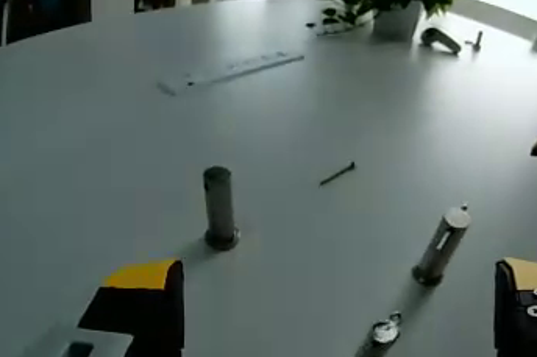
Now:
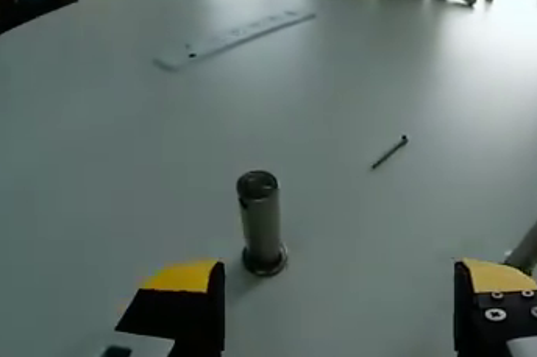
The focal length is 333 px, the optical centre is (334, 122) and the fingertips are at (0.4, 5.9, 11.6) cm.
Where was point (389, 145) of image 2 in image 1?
[339, 168]
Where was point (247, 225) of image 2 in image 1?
[209, 205]
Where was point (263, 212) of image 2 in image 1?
[219, 195]
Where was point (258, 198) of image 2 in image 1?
[216, 184]
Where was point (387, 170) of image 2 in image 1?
[335, 188]
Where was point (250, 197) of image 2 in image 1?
[211, 181]
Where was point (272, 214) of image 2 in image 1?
[225, 198]
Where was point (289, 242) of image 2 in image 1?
[242, 228]
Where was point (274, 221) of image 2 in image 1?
[227, 204]
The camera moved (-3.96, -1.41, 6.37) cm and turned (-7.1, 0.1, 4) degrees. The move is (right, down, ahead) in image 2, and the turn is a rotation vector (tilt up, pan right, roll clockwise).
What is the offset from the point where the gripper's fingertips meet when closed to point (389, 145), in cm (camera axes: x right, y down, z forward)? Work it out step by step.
Same point in image 1: (339, 168)
Lens distortion: small
Without the rotation = (339, 168) rotated by (7.1, -0.1, -4) degrees = (340, 126)
Parallax in x = 340 - 389 = -49 px
Pixels from centre = 340 - 334 = 6 px
Depth = (focal length * move right - pixels from centre * move ahead) / parallax = (333 * (-3.96) - 6 * 6.37) / (-49) = (-1318.68 - 38.22) / (-49) = -1356.9 / (-49) = 27.7 cm
Right of the camera = (x - centre x) * depth / focal length = (389 - 334) * 27.7 / 333 = 4.6 cm
Down from the camera = (y - centre y) * depth / focal length = (145 - 122) * 27.7 / 333 = 1.9 cm
Offset = (right, down, depth) - fingertips = (4.6, 1.9, 27.7) - (0.4, 5.9, 11.6) = (4.2, -4.0, 16.1) cm
Is that point where the fingertips would close? no
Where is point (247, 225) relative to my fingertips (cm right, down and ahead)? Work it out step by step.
Same point in image 1: (209, 205)
Lens distortion: large, but it mostly cancels out here
Without the rotation = (209, 205) rotated by (7.1, -0.1, -4) degrees = (216, 171)
Parallax in y = 171 - 225 = -54 px
Pixels from centre = 171 - 122 = 49 px
Depth = (focal length * move down - pixels from centre * move ahead) / parallax = (333 * (-1.41) - 49 * 6.37) / (-54) = (-469.53 - 312.13) / (-54) = -781.66 / (-54) = 14.5 cm
Right of the camera ~ -4.0 cm
Down from the camera ~ 4.8 cm
Offset = (right, down, depth) - fingertips = (-4.0, 4.8, 14.5) - (0.4, 5.9, 11.6) = (-4.4, -1.1, 2.9) cm
Is that point where the fingertips would close? no
